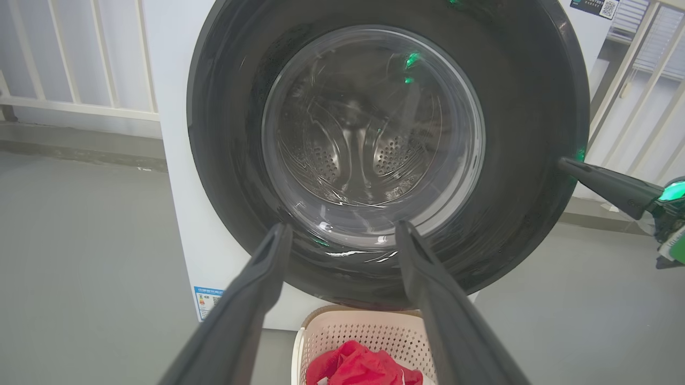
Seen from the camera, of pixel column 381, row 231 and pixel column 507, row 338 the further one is pixel column 507, row 338.
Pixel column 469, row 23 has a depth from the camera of 0.270m.
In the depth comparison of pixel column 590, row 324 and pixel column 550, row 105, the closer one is pixel column 550, row 105.
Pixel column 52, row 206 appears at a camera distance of 0.812m.
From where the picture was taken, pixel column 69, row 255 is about 0.658m away.
